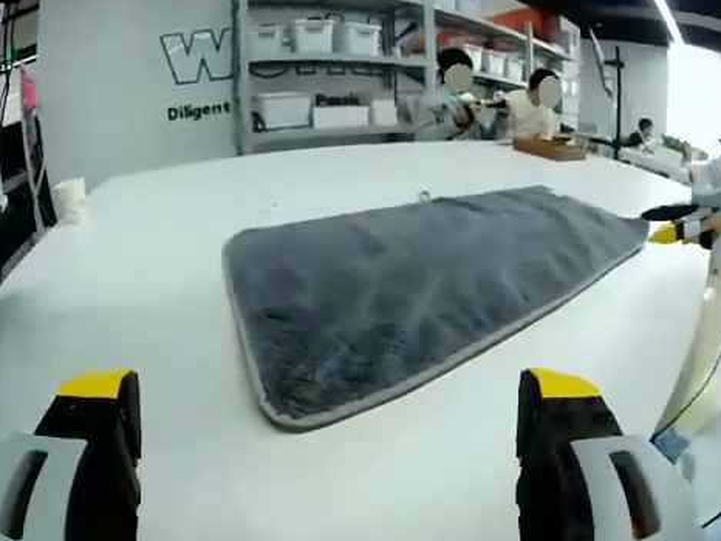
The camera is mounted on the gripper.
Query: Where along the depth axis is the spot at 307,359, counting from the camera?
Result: 238 mm
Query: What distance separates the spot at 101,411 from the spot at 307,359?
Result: 175 mm
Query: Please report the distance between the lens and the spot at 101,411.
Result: 67 mm
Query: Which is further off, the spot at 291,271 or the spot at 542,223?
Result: the spot at 542,223
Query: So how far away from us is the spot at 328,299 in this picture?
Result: 309 mm
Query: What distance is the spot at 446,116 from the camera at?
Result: 1615 mm
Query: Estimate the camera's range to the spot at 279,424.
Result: 191 mm
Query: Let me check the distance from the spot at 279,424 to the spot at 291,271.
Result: 189 mm
